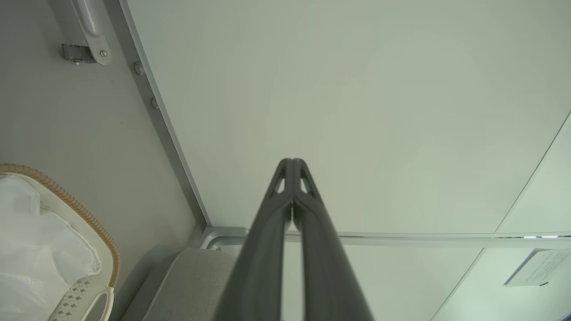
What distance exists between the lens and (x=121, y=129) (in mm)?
575

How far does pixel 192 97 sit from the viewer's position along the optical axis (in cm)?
61.1

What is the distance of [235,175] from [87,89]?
0.447m

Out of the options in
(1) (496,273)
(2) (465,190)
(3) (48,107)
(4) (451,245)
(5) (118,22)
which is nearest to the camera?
(3) (48,107)

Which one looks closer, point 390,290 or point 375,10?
point 375,10

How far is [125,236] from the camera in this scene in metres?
0.576

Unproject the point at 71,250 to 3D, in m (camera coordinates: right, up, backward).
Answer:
(-0.378, -0.172, -0.364)

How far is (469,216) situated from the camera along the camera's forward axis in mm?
727

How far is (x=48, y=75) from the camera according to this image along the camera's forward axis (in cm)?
40.3

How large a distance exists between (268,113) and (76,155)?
17.93 inches

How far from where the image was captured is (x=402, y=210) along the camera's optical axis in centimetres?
75.8

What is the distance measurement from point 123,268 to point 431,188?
3.045ft

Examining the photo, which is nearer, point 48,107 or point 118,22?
point 48,107

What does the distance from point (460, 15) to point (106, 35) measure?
2.681 ft

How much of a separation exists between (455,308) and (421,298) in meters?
0.250

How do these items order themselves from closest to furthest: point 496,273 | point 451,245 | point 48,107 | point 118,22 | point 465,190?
point 48,107 < point 118,22 < point 465,190 < point 451,245 < point 496,273

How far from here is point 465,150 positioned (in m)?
0.596

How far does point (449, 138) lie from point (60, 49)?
94.4 cm

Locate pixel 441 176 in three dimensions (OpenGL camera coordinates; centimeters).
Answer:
(47.4, -6.9, -65.1)

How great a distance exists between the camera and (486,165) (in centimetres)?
61.2

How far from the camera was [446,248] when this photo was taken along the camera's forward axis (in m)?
0.821

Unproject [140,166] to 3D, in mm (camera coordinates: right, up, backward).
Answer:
(-432, -37, -642)

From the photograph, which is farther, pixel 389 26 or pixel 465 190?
pixel 465 190
